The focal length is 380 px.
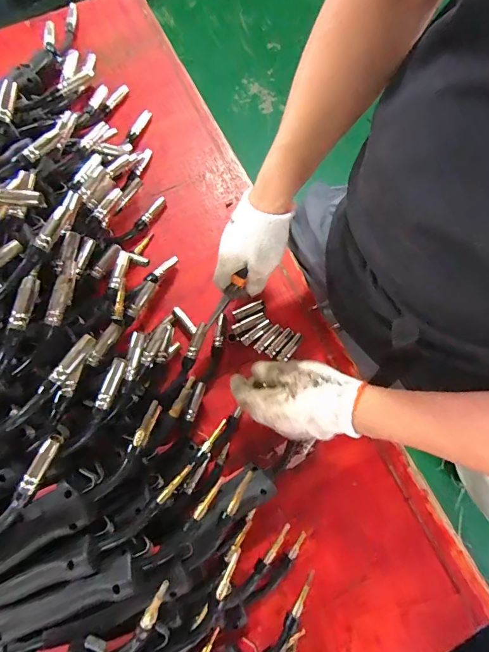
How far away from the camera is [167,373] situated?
0.559m

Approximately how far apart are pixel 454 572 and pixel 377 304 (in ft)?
1.272

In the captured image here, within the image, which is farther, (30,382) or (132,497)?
(132,497)

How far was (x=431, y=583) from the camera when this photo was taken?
505mm

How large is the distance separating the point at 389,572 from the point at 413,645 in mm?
77

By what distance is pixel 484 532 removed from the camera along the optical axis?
1.273m

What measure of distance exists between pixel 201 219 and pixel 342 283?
0.279 meters

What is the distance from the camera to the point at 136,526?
40.2cm

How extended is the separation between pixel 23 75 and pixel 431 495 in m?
0.911

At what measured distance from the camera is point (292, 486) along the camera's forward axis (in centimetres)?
53.1

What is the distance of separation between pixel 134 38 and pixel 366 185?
0.636 meters

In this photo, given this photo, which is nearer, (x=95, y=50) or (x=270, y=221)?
(x=270, y=221)

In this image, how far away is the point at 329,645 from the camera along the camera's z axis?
49.1 centimetres

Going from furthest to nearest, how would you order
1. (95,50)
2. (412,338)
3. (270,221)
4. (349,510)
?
(95,50)
(349,510)
(270,221)
(412,338)

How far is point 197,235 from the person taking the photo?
627 mm

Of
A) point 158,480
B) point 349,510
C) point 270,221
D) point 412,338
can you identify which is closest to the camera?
point 412,338

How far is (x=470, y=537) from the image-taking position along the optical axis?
1273 mm

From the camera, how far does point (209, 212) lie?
637 millimetres

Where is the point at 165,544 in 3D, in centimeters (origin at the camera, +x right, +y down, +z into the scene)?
(-8.7, 24.2, 43.1)

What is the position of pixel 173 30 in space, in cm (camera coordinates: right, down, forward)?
(-31.2, -131.3, 161.7)

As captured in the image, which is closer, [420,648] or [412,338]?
[412,338]

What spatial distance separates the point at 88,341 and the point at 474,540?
4.763 ft

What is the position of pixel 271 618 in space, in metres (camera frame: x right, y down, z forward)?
(0.035, 0.375, 0.503)
